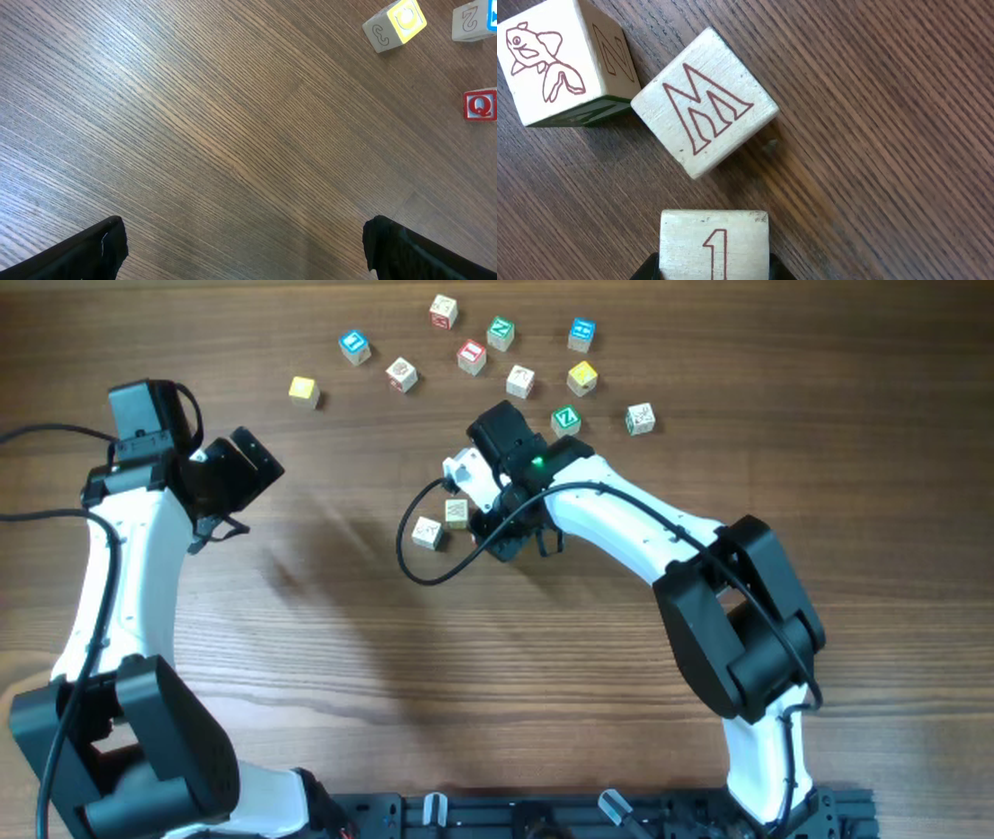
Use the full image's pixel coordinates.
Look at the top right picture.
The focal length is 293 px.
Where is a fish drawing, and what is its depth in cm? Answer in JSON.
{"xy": [557, 62], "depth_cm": 8.2}
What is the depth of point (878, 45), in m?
0.097
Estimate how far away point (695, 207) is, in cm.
11.3
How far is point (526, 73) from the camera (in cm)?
8.4
